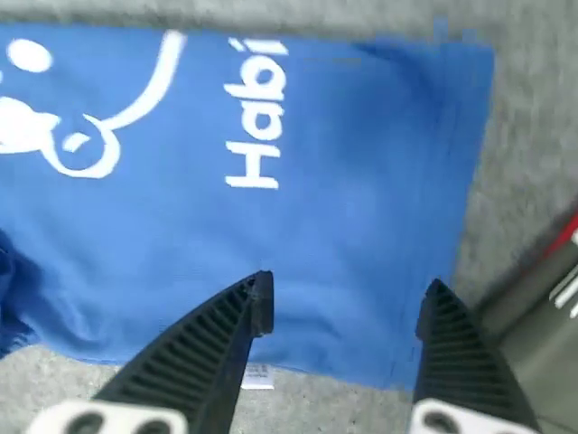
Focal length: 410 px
Of the surface at (x=340, y=98) and the surface at (x=364, y=353), the shallower in depth is the surface at (x=340, y=98).
Seen from the camera, the surface at (x=56, y=282) lies at a depth of one hundred ninety-two millimetres.
The Euclidean distance from the surface at (x=407, y=372) to the surface at (x=364, y=353) measures twenty-five millimetres.
The distance from the camera to the surface at (x=407, y=372) is two hundred eight millimetres.
